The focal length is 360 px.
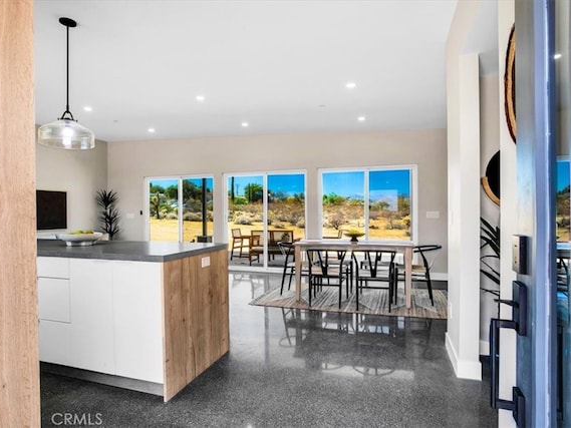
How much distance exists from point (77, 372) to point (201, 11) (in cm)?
289

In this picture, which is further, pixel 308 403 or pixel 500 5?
pixel 308 403

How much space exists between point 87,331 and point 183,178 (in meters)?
5.65

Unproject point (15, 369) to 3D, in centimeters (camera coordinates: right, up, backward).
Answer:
(-82, -47, -106)

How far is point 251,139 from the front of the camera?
7.38m

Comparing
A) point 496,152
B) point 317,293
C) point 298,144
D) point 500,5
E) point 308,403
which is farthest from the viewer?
point 298,144

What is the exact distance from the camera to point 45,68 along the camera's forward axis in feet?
12.4

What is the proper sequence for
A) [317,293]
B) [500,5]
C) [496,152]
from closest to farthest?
1. [500,5]
2. [496,152]
3. [317,293]

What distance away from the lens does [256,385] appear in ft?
8.32

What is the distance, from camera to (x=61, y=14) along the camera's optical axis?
9.04ft

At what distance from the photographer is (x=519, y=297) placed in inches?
33.2

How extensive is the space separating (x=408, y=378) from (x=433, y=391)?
21 centimetres

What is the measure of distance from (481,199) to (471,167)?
23.1 inches

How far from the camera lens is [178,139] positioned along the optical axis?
7.72 metres

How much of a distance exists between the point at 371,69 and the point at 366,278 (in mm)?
2497

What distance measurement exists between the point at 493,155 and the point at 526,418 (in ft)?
8.43

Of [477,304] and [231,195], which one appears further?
[231,195]

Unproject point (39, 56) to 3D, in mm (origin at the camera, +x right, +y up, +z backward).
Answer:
(-2457, 1574, -3467)

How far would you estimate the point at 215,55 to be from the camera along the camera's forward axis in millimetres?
3525

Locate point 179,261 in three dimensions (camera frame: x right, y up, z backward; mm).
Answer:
(-737, -326, -2430)

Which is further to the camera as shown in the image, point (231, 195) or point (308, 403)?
point (231, 195)

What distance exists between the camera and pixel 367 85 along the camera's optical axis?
4.45 meters

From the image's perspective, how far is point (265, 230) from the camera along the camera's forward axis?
7.48 m
